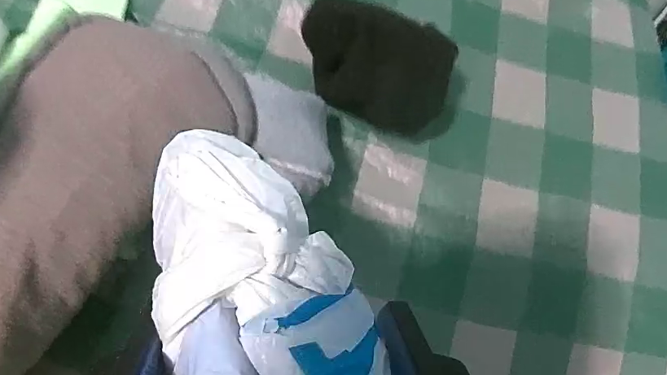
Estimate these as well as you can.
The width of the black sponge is 4.8 cm.
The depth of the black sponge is 19.9 cm.
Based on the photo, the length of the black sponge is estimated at 6.8 cm.
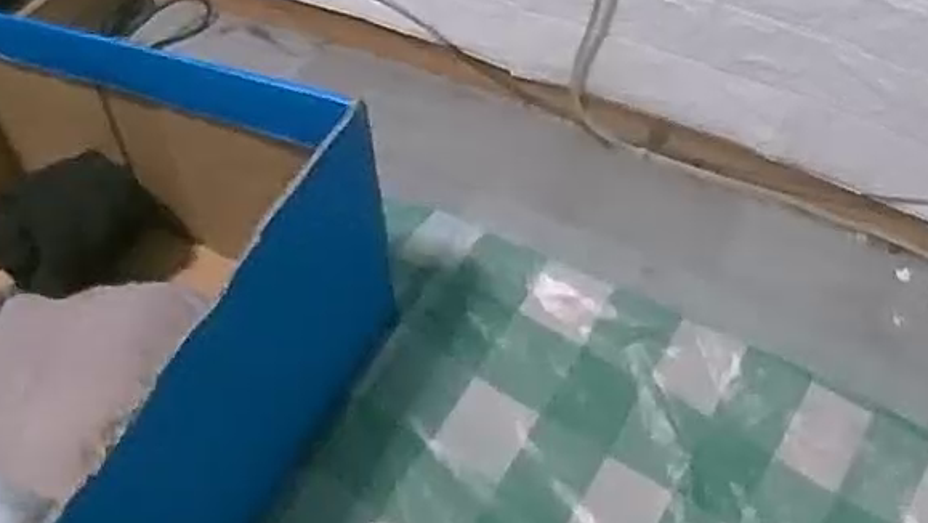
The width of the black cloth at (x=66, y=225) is 6.7 cm.
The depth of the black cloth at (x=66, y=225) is 38.6 cm.
